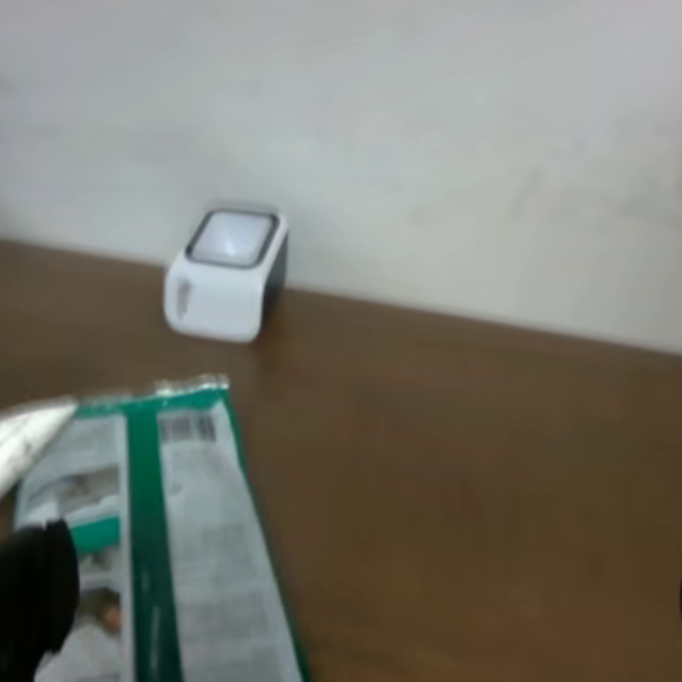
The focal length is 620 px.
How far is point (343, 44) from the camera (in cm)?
55.6
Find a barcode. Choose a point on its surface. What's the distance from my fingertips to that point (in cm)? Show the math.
Where the fingertips would meet: at (362, 565), depth ≈ 9.5 cm
Barcode: at (186, 425), depth ≈ 41.9 cm
Ahead = object depth − fingertip depth = 41.9 − 9.5 = 32.4 cm
Right of the fingertips ≈ -12.1 cm
Down from the fingertips ≈ 2.4 cm
Total distance = √(ahead² + right² + down²) = √(32.4² + (-12.1)² + 2.4²) = 34.7 cm
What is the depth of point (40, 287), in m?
0.63
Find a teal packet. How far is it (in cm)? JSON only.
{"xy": [139, 474], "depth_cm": 37.3}
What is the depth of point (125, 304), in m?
0.61
